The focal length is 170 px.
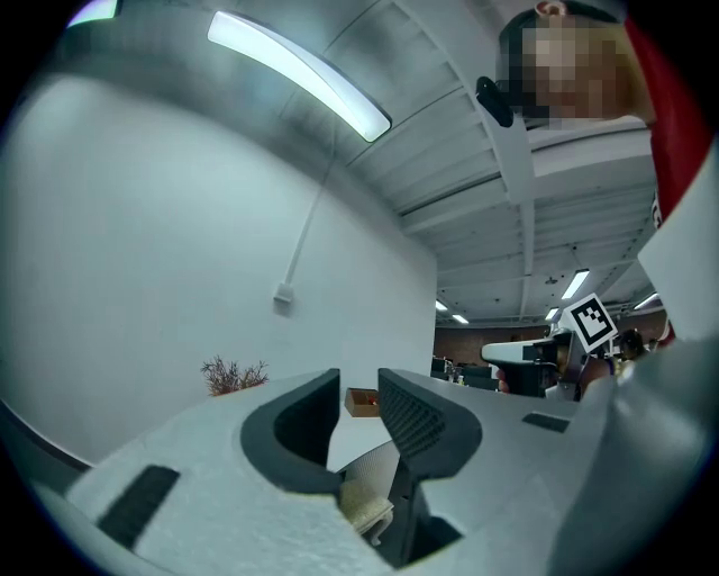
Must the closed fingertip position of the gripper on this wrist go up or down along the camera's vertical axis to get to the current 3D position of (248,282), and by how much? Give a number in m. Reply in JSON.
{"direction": "up", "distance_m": 0.073}

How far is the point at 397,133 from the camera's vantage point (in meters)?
1.03

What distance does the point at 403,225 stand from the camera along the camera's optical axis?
188.8cm

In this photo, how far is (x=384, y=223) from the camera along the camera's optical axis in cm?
166.8

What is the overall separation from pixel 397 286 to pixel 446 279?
6.965 ft

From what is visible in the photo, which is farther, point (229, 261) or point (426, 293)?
point (426, 293)

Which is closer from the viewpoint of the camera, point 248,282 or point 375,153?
point 248,282

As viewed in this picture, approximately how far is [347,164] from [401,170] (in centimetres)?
50.6

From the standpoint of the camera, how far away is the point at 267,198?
0.89 meters

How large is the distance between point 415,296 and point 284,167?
1740mm

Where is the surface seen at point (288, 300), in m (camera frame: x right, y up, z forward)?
(-0.397, -0.078, 0.879)

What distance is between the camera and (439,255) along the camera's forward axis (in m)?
2.59

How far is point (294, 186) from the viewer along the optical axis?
102.1 cm

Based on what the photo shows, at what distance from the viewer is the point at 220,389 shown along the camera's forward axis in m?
0.39

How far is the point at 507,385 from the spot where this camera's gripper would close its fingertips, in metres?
0.24

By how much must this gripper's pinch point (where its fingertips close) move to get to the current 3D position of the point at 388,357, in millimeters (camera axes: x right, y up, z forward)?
(234, -577, 1330)

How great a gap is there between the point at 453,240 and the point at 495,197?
98.2 cm

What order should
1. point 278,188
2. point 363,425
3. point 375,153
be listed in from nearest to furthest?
point 363,425 < point 278,188 < point 375,153

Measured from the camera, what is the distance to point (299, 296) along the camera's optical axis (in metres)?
0.97

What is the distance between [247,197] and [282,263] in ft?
1.47

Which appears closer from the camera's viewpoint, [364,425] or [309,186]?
[364,425]

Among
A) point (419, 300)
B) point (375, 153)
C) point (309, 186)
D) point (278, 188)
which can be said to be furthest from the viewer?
point (419, 300)

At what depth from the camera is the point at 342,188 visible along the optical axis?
52.09 inches

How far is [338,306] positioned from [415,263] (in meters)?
1.23

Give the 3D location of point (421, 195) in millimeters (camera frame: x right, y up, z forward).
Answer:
(633, 955, 1588)

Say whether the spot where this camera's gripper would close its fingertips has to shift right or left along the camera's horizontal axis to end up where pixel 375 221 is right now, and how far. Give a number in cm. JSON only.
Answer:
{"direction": "right", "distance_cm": 13.4}

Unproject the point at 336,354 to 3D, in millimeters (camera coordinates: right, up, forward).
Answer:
(-165, -459, 1086)
